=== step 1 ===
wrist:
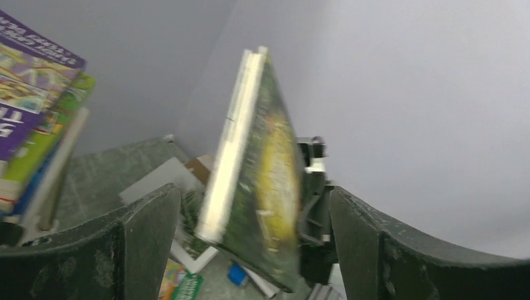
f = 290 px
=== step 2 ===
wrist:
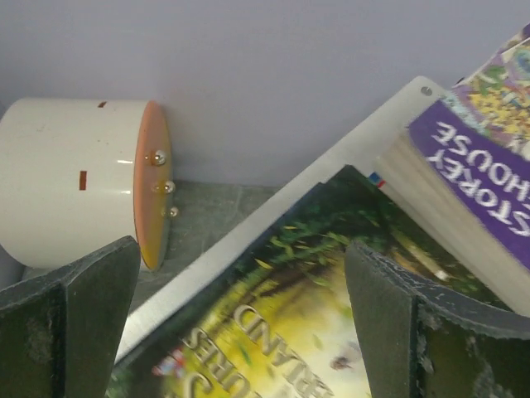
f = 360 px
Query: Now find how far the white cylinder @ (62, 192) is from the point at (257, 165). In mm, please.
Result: 340 millimetres
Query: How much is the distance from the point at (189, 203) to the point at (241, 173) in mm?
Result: 114 millimetres
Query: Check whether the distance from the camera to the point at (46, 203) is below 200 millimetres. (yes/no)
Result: No
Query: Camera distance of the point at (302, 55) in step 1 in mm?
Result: 770 millimetres
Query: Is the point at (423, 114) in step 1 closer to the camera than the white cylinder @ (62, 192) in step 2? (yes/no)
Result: No
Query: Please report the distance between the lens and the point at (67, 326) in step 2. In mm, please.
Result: 90 millimetres
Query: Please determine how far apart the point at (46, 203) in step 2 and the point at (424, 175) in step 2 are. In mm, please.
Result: 388 millimetres
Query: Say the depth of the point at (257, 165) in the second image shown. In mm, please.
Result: 653 millimetres
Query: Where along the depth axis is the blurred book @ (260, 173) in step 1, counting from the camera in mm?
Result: 214 millimetres
